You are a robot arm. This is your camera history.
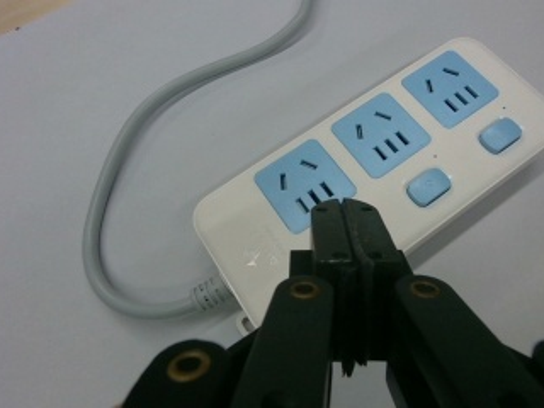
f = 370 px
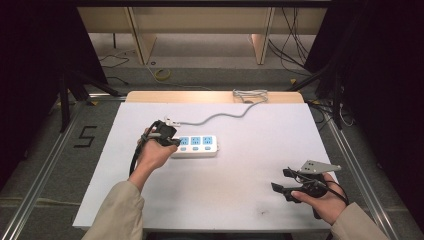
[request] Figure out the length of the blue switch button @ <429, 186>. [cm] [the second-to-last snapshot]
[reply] About 1.7 centimeters.
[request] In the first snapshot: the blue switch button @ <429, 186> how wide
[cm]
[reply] 1.2 centimeters, roughly.
